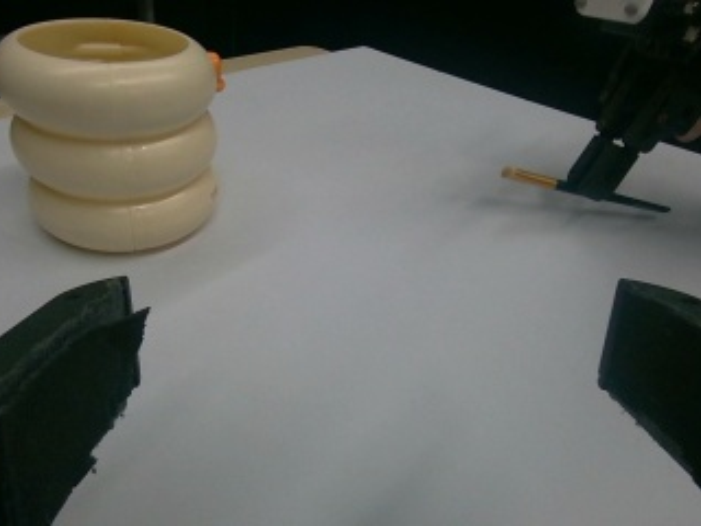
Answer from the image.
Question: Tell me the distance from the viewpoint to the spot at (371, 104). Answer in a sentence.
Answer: The camera is 50.0cm from the spot at (371, 104).

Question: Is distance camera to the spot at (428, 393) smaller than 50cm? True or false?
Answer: true

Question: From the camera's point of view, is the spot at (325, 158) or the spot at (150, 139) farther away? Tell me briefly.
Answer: Probably the spot at (325, 158).

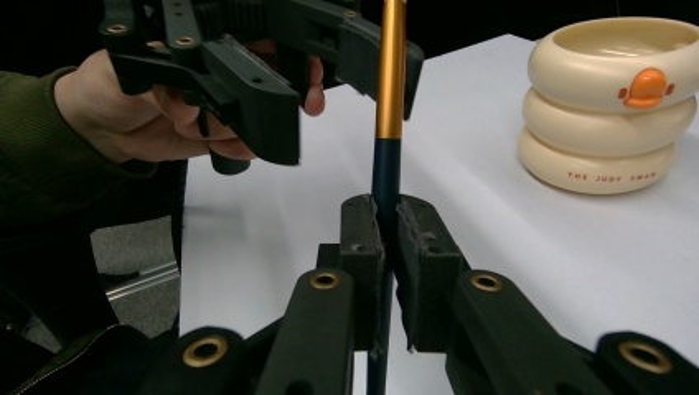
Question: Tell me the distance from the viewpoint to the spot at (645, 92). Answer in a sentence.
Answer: The camera is 20.0cm from the spot at (645, 92).

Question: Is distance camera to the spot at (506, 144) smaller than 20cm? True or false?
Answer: false

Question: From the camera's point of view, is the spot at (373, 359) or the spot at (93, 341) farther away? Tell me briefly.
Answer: Probably the spot at (93, 341).

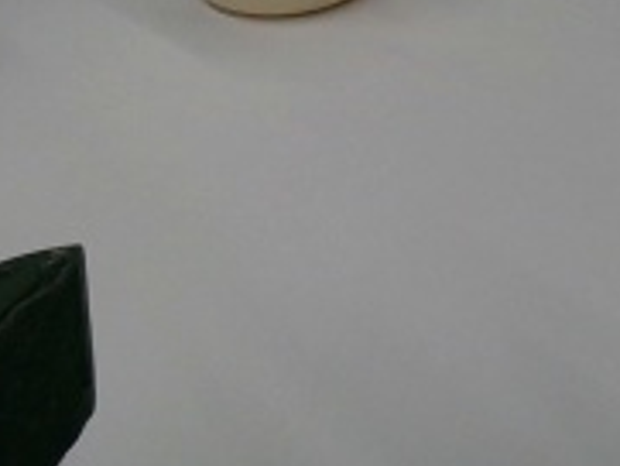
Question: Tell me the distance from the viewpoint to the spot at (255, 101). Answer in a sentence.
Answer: The camera is 31.9cm from the spot at (255, 101).

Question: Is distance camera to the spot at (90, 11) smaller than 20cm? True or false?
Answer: false

